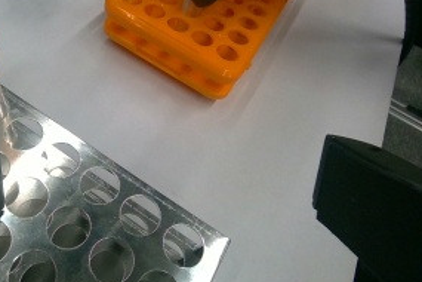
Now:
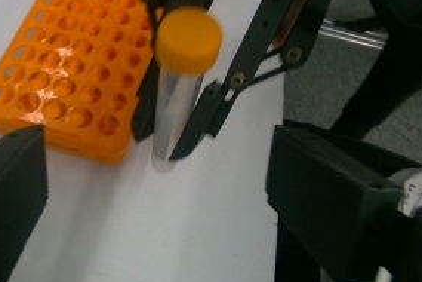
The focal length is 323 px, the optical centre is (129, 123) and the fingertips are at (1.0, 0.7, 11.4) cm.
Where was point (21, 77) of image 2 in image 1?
out of view
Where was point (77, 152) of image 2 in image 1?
[182, 73]
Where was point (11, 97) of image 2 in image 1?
[139, 1]
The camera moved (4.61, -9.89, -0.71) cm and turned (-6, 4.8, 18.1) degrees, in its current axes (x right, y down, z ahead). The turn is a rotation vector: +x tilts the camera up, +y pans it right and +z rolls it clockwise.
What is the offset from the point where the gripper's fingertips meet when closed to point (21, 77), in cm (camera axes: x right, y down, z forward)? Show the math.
Same point in image 1: out of view, so can't triangulate
Depth ≈ 27.1 cm
Right of the camera = (x − centre x) × depth ÷ focal length = (21 − 129) × 27.1 ÷ 323 = -9.1 cm
Down from the camera = (y − centre y) × depth ÷ focal length = (77 − 123) × 27.1 ÷ 323 = -3.9 cm
Offset = (right, down, depth) − fingertips = (-9.1, -3.9, 27.1) − (1.0, 0.7, 11.4) = (-10.1, -4.6, 15.7) cm
If I closed now, would that point be between the fingertips? no
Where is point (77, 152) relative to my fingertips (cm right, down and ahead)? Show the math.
Same point in image 1: (182, 73)
Lens distortion: small
Corrected for the turn = (182, 73) rotated by (6, -4.8, -18.1) degrees = (132, 29)
Shift in y = 29 − 152 = -123 px
Pixels from centre = 29 − 123 = -94 px
Depth = (focal length × move down − pixels from centre × move ahead) ÷ shift = (323 × (-9.89) − (-94) × (-0.71)) ÷ (-123) = (-3194.47 − 66.74) ÷ (-123) = -3261.21 ÷ (-123) = 26.5 cm
Right of the camera = (x − centre x) × depth ÷ focal length = (77 − 129) × 26.5 ÷ 323 = -4.3 cm
Down from the camera = (y − centre y) × depth ÷ focal length = (152 − 123) × 26.5 ÷ 323 = 2.4 cm
Offset = (right, down, depth) − fingertips = (-4.3, 2.4, 26.5) − (1.0, 0.7, 11.4) = (-5.3, 1.7, 15.1) cm
If I closed now, would that point be between the fingertips? no
